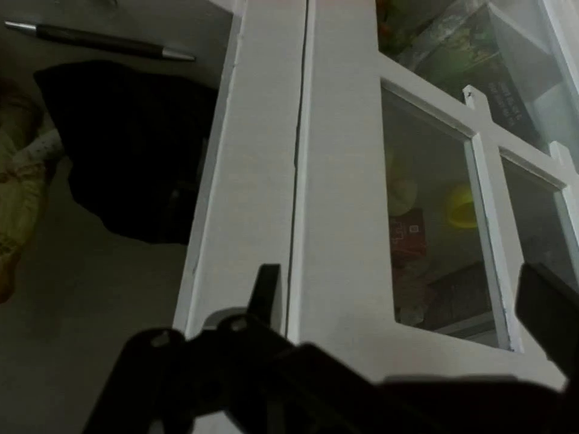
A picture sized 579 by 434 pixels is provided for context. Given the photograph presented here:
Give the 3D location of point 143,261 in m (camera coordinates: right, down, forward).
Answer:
(-0.197, 0.061, 0.615)

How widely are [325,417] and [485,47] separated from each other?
1.833 feet

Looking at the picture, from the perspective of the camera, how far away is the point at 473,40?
1.784 feet

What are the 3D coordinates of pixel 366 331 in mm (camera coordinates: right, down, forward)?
(38, 56, 213)

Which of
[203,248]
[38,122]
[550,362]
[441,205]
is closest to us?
[203,248]

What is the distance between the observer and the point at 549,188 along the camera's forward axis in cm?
41.2

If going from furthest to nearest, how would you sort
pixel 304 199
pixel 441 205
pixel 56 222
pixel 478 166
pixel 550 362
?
pixel 56 222, pixel 441 205, pixel 478 166, pixel 550 362, pixel 304 199

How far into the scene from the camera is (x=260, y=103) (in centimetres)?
25.4

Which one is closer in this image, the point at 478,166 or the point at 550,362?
the point at 550,362

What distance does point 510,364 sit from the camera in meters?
0.261

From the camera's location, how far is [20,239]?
356mm

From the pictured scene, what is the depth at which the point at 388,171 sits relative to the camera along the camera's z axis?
0.428m

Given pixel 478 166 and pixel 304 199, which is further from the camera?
pixel 478 166

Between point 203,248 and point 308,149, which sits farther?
point 308,149

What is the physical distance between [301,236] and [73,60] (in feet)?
0.878

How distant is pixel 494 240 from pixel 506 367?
0.092m

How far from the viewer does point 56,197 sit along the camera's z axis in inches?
23.69

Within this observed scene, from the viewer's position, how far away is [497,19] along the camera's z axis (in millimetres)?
586

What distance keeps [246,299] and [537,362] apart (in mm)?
201

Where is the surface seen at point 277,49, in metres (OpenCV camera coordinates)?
(-0.008, -0.106, 0.282)

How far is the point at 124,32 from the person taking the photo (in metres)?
0.342

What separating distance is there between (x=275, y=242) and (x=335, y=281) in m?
0.035

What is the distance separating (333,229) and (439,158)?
222 mm
